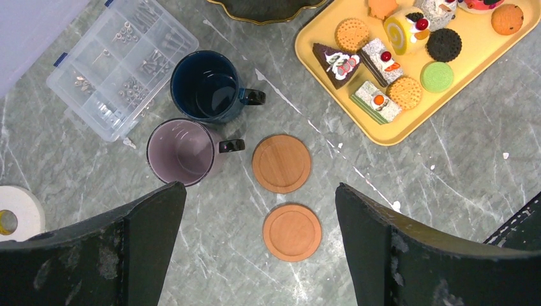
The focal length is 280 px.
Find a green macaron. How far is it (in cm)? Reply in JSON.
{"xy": [436, 74], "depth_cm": 40.1}
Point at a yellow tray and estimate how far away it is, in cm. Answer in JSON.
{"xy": [485, 44], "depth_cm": 40.3}
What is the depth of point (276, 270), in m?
0.433
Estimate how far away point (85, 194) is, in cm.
45.1
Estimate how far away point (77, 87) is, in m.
0.404
